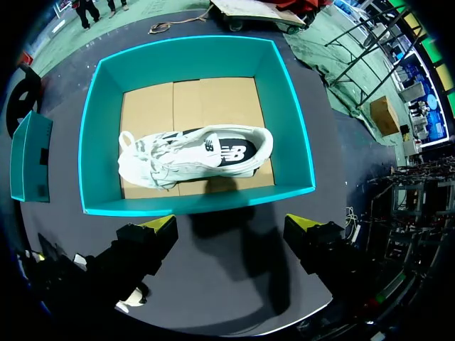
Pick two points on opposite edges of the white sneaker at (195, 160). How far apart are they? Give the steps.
True span: about 7.5 cm
Edge pixels: (194, 130), (197, 178)
Apparent span = sqrt((197 - 194)^2 + (178 - 130)^2) = 48 px
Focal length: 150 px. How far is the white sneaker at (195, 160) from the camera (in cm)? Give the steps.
Depth = focal length * true span / apparent span = 150 * 7.5 / 48 = 23.4 cm
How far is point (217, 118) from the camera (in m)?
0.329
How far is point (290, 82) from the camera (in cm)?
22.0
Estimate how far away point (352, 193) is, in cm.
131.2
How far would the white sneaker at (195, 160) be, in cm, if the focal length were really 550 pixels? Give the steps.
Depth = focal length * true span / apparent span = 550 * 7.5 / 48 = 85.9 cm
